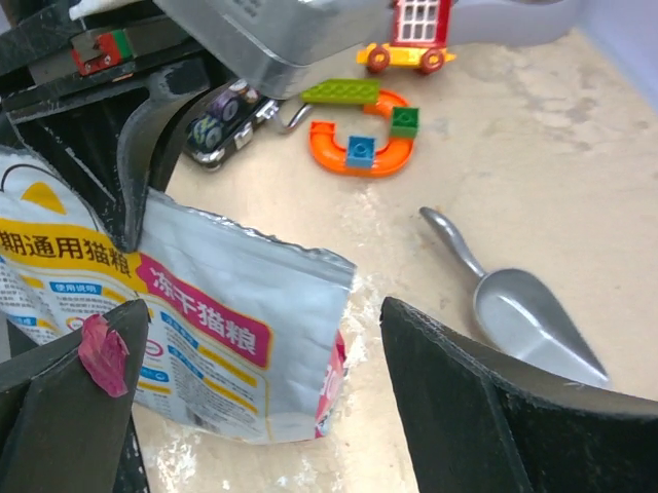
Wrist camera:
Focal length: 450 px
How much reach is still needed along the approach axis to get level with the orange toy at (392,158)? About 14.3 inches.
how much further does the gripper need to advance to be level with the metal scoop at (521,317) About 6.8 inches.
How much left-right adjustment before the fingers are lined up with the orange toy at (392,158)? Right: 6.1 inches.
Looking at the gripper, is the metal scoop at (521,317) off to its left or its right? Right.
